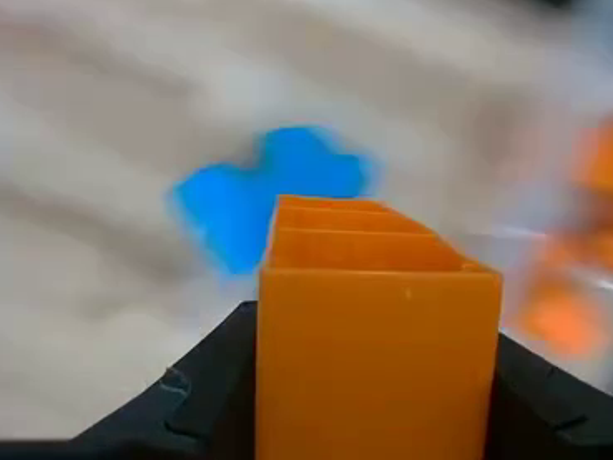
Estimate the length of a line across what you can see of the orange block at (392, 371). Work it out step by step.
Real size ≈ 3.3 cm
Edge pixels: (256, 365), (492, 376)
Apparent size = √((492 - 256)² + (376 - 365)²) = 236 px
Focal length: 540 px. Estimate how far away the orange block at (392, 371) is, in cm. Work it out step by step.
Distance from the camera = focal length × real size / apparent size = 540 × 3.3 / 236 = 7.6 cm
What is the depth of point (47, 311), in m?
0.35
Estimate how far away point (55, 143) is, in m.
0.34
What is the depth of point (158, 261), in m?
0.34
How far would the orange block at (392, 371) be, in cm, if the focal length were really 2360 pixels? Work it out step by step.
Distance from the camera = focal length × real size / apparent size = 2360 × 3.3 / 236 = 33.0 cm
